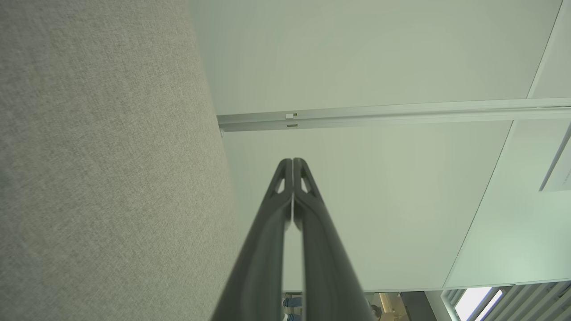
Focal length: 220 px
Input: Find the distance between the spot at column 218, row 191 and the camera. Report lengths in mm. Roughly is fine. Leave out the unit.
Output: 365
Input: How far is the spot at column 365, row 55 away from the spot at column 64, row 302 (mm)? Roughly is fine. Leave out the unit.
Output: 705
Input: Taking the spot at column 185, row 80 as the closer one, how much farther is the spot at column 269, row 165 (mm)? Roughly is fine. Leave out the unit.
Output: 528
Input: I'm trying to figure out if the spot at column 365, row 55 or the spot at column 495, row 200 is closer to the camera. Which?
Output: spot at column 365, row 55
Input: How far back from the lens is the spot at column 282, row 98 (mm)? Roughly is fine. Leave out the unit.
Output: 678
Input: Depth reading at the spot at column 64, row 302 (mm)? Roughly is fine. Leave out the unit.
Output: 126
Input: Now find how far the spot at column 218, row 191 is from the spot at column 269, row 165. Report lengths in mm. Roughly is fine. Leave out the unit.
Output: 443
